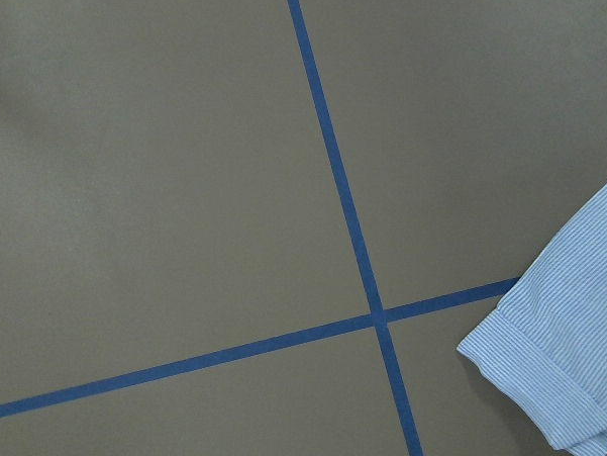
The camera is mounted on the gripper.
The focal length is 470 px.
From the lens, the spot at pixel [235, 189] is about 39.7cm away.
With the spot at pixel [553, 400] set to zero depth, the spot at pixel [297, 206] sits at 6.6cm.
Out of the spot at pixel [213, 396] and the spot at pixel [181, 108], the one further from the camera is the spot at pixel [181, 108].
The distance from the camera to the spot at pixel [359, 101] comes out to 40.0cm.
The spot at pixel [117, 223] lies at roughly 40.3cm from the camera.
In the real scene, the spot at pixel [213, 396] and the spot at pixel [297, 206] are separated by 16.4cm, point to point.
